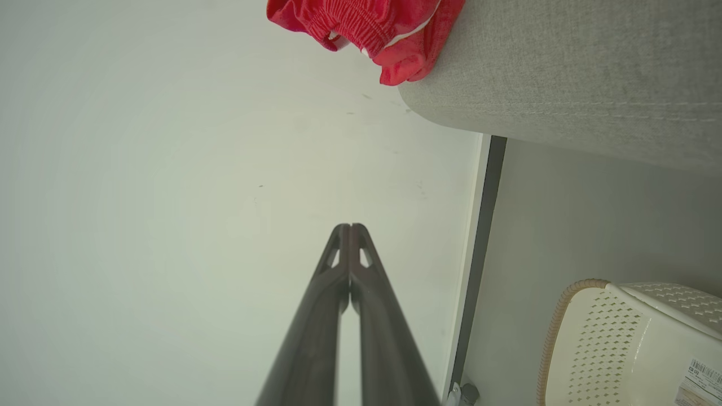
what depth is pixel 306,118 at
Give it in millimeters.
581 millimeters

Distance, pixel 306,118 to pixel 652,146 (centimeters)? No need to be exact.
55 centimeters

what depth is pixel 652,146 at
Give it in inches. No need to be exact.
5 inches

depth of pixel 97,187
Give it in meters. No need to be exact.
0.57 meters

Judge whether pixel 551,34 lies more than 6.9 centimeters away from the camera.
yes

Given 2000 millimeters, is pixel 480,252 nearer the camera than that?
yes

